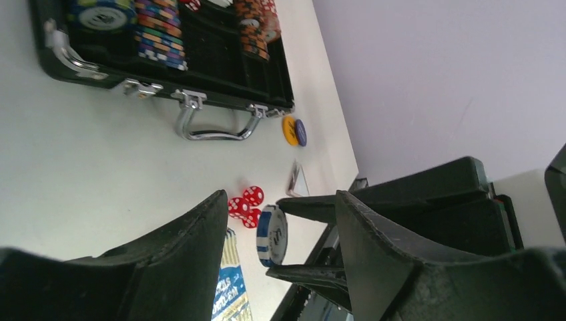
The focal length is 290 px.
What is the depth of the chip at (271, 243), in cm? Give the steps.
Real size: about 3.6 cm
Edge pixels: (271, 205), (271, 265)
Size in the image = 265 - 205 = 60 px
Depth = focal length * real size / size in the image = 290 * 3.6 / 60 = 17.4 cm
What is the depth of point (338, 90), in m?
0.809
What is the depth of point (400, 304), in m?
0.066
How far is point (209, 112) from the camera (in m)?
0.303
